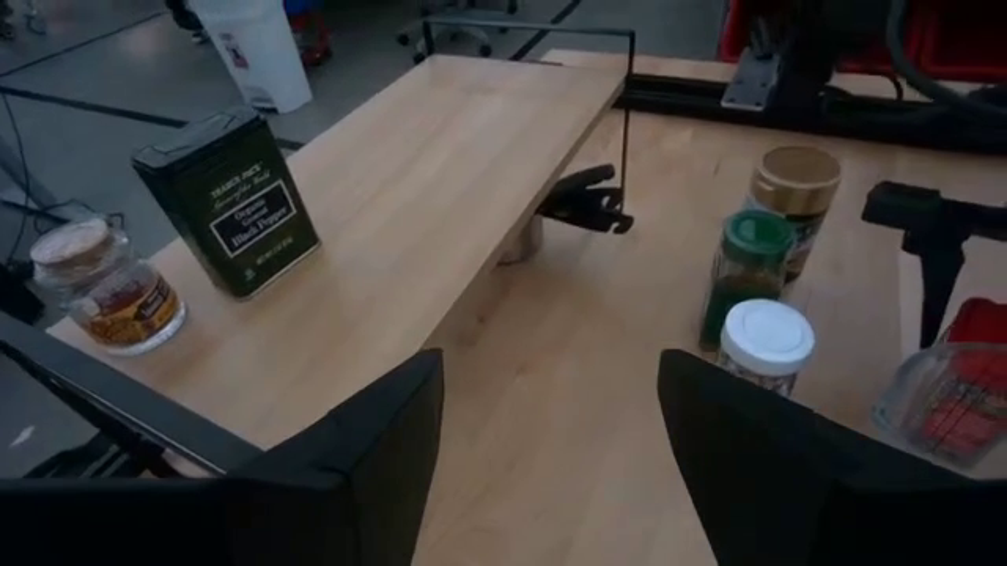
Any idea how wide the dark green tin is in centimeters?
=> approximately 6.1 cm
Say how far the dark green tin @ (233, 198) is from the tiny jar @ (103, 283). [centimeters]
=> approximately 6.9 cm
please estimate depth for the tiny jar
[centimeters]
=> approximately 23.1 cm
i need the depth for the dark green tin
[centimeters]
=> approximately 24.5 cm
